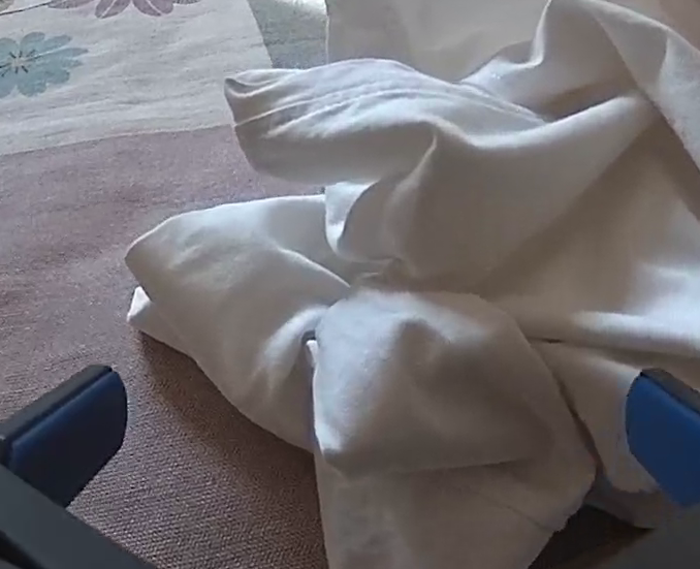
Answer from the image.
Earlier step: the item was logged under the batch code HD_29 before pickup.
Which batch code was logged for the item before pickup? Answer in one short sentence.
The batch code was HD_29.
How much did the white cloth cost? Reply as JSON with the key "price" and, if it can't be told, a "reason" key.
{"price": null, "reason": "The price can't be told from the photo."}
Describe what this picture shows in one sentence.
A crumpled piece of white cloth lies on a patterned fabric surface, with two blue-tipped gripper fingers at the lower left and right edges.
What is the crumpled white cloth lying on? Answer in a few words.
A patterned fabric surface
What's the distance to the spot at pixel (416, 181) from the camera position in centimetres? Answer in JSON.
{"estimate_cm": 18.6}
